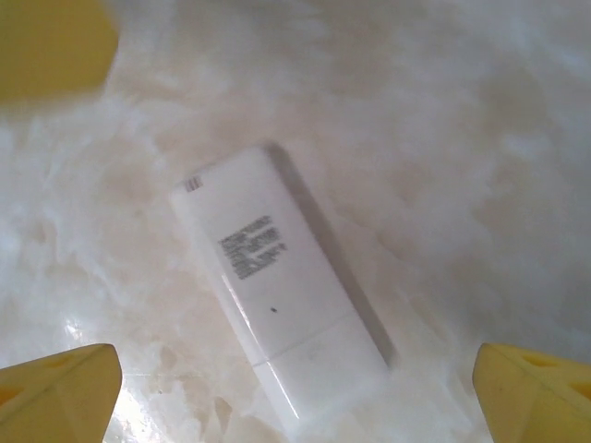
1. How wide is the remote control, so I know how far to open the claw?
5.2 cm
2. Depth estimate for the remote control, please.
16.3 cm
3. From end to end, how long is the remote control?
12.8 cm
